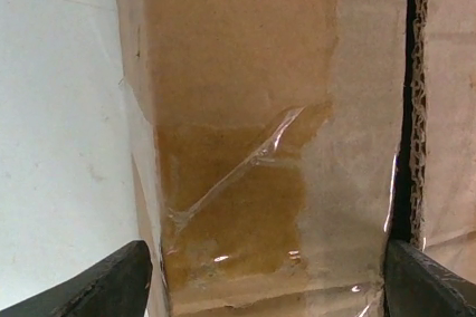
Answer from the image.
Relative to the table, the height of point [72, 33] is 0.0 inches.
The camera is 12.6 inches above the table.
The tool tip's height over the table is 7.5 inches.
